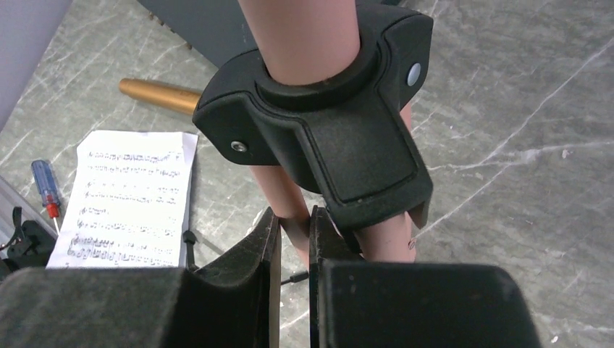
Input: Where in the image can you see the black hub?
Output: (340,130)
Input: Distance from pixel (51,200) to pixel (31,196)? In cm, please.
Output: 6.5 centimeters
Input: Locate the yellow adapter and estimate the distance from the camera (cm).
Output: There isn't a yellow adapter in this view.
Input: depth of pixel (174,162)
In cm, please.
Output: 44.2 centimeters
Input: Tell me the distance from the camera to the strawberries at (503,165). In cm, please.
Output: I don't see any strawberries in this image.
